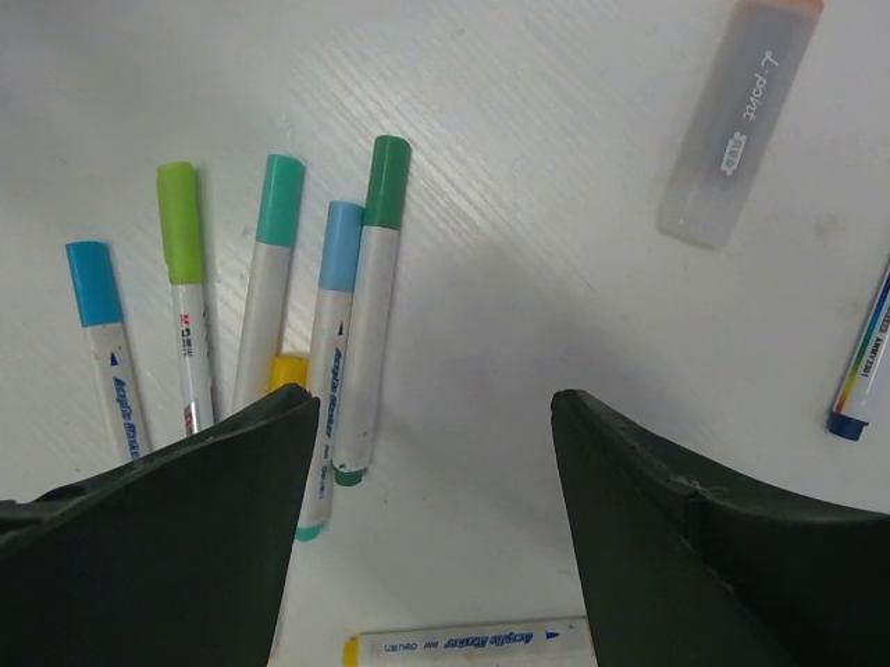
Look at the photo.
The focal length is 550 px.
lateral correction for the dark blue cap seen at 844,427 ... Right
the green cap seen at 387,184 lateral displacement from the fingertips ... 16 millimeters left
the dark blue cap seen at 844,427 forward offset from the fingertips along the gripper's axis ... 13 millimeters
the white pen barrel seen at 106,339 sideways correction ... 119 millimeters left
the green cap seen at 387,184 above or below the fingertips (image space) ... Above
